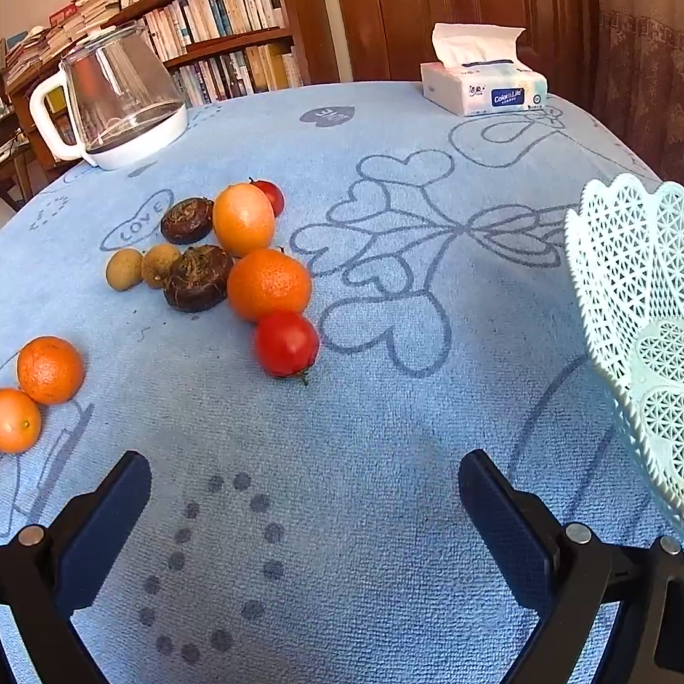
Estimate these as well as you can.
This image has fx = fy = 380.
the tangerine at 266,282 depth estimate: 16.5 centimeters.
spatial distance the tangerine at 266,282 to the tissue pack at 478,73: 34.6 centimeters.
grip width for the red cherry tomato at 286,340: 2.7 centimeters.
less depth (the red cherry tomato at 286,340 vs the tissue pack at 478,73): The red cherry tomato.
